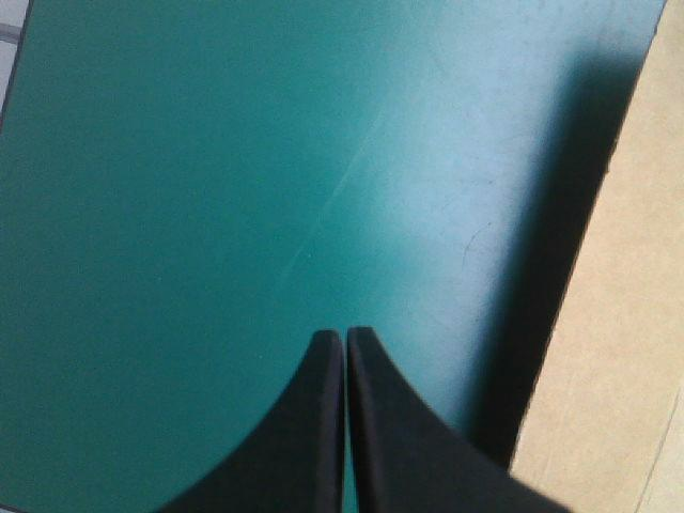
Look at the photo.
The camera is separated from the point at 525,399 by 0.268 metres.
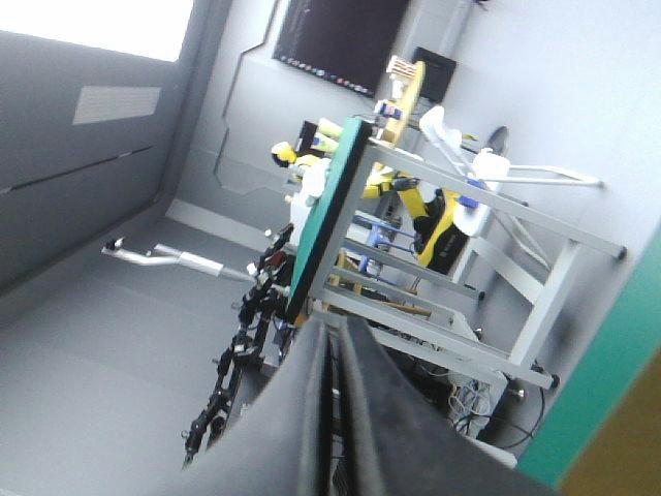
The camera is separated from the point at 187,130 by 3.884 metres.
